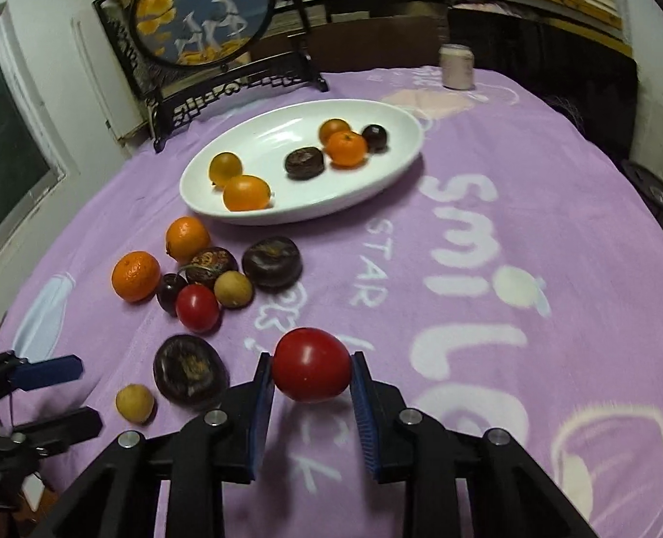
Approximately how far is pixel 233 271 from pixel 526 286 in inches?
7.57

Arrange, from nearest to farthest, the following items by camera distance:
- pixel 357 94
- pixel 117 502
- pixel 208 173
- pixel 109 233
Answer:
pixel 117 502
pixel 208 173
pixel 109 233
pixel 357 94

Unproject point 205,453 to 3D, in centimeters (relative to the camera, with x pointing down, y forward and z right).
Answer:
(4.6, 5.9, -3.1)

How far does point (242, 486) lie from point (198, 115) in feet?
2.283

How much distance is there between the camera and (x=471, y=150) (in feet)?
0.912

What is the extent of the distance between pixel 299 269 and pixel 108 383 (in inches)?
6.59

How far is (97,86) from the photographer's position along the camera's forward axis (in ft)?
2.991

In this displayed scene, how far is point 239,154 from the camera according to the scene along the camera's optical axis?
0.344m

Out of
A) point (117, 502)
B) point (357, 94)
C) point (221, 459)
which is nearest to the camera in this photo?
point (117, 502)

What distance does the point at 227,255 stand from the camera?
0.208 metres

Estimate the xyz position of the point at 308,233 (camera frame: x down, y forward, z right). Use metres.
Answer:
(-0.028, 0.231, -0.018)

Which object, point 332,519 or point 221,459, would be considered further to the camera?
point 332,519

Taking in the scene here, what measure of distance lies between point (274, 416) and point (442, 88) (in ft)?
1.946

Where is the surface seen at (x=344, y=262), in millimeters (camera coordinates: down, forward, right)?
(-5, 204, 9)

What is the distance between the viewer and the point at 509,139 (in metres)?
0.285

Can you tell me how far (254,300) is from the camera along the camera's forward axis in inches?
7.68

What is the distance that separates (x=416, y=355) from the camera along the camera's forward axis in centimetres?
15.0

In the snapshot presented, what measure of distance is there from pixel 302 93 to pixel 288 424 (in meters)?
0.620

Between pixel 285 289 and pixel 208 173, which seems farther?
pixel 208 173

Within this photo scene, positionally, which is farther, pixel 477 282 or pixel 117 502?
pixel 477 282

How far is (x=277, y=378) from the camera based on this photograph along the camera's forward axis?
4.26 inches

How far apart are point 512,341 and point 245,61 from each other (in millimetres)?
1411

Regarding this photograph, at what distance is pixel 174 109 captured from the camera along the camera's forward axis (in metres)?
0.535
